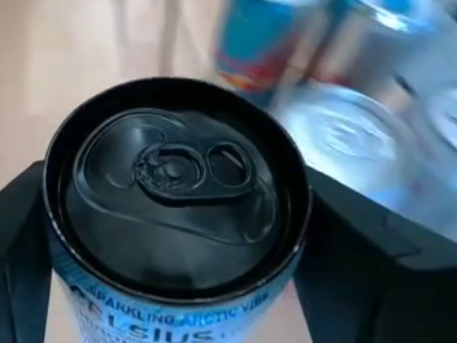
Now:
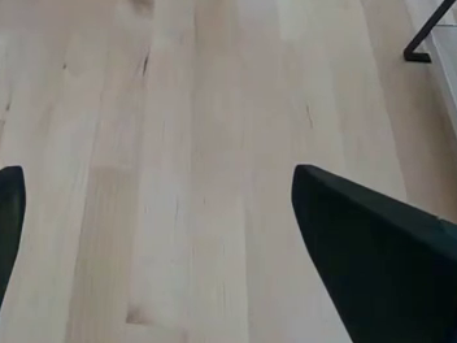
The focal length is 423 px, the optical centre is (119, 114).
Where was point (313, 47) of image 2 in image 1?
[60, 120]
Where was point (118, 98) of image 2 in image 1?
out of view
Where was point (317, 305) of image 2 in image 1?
out of view
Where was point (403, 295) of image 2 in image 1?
on the gripper
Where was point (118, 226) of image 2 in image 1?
out of view
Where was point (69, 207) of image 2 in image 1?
out of view
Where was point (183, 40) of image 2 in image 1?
out of view
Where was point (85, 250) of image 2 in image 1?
out of view
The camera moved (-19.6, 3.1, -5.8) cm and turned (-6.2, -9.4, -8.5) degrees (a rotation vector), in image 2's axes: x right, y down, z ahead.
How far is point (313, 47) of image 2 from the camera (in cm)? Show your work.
In image 1: (60, 120)
Lens distortion: small
With the camera's turn undone = (60, 120) rotated by (6.2, 9.4, 8.5) degrees = (133, 71)
Disparity in x = 133 − 313 = -180 px
Pixels from centre = 133 − 119 = 14 px
Depth = (focal length × move right − pixels from centre × move ahead) ÷ disparity = (423 × (-19.6) − 14 × (-5.8)) ÷ (-180) = (-8290.8 − (-81.2)) ÷ (-180) = -8209.6 ÷ (-180) = 45.6 cm
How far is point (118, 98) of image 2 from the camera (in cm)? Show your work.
In image 1: out of view, so can't triangulate
Depth by eye ≈ 43.6 cm
